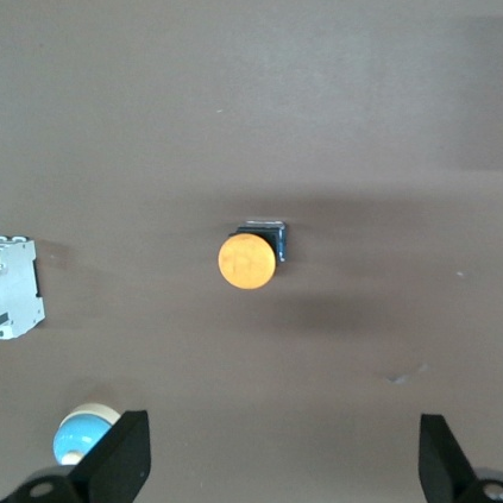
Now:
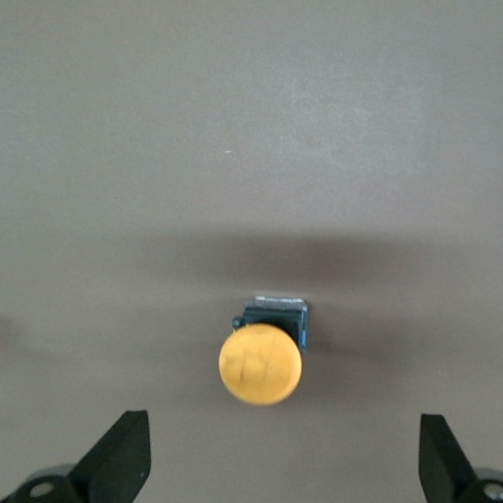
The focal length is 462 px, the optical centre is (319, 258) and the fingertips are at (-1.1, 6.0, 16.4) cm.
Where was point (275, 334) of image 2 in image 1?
[255, 240]
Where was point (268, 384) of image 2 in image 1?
[252, 274]
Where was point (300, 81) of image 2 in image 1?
[270, 53]
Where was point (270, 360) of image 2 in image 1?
[253, 257]
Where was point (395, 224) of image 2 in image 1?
[349, 161]
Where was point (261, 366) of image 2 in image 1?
[246, 262]
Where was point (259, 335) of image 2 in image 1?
[244, 240]
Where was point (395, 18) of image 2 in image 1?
out of view
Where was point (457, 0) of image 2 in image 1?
out of view
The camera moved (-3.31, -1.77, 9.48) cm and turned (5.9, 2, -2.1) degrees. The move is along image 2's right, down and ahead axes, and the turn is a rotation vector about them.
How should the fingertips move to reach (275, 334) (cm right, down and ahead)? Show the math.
Same point in image 1: (255, 240)
Lens distortion: small
Without the rotation = (255, 240) rotated by (-5.9, -2, 2.1) degrees = (238, 285)
Parallax in y = 285 − 334 = -49 px
Pixels from centre = 285 − 258 = 27 px
Depth = (focal length × move down − pixels from centre × move ahead) ÷ parallax = (462 × (-1.77) − 27 × 9.48) ÷ (-49) = (-817.74 − 255.96) ÷ (-49) = -1073.7 ÷ (-49) = 21.9 cm
Right of the camera = (x − centre x) × depth ÷ focal length = (275 − 319) × 21.9 ÷ 462 = -2.1 cm
Down from the camera = (y − centre y) × depth ÷ focal length = (334 − 258) × 21.9 ÷ 462 = 3.6 cm
From the fingertips = (right, down, depth) − fingertips = (-2.1, 3.6, 21.9) − (-1.1, 6.0, 16.4) = (-1.0, -2.4, 5.5) cm
Would the fingertips close on that exact spot? no
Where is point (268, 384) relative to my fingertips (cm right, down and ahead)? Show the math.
Same point in image 1: (252, 274)
Lens distortion: small
Without the rotation = (252, 274) rotated by (-5.9, -2, 2.1) degrees = (233, 319)
Parallax in y = 319 − 384 = -65 px
Pixels from centre = 319 − 258 = 61 px
Depth = (focal length × move down − pixels from centre × move ahead) ÷ parallax = (462 × (-1.77) − 61 × 9.48) ÷ (-65) = (-817.74 − 578.28) ÷ (-65) = -1396.02 ÷ (-65) = 21.5 cm
Right of the camera = (x − centre x) × depth ÷ focal length = (268 − 319) × 21.5 ÷ 462 = -2.4 cm
Down from the camera = (y − centre y) × depth ÷ focal length = (384 − 258) × 21.5 ÷ 462 = 5.9 cm
From the fingertips = (right, down, depth) − fingertips = (-2.4, 5.9, 21.5) − (-1.1, 6.0, 16.4) = (-1.3, -0.1, 5.1) cm
Would the fingertips close on that exact spot? no
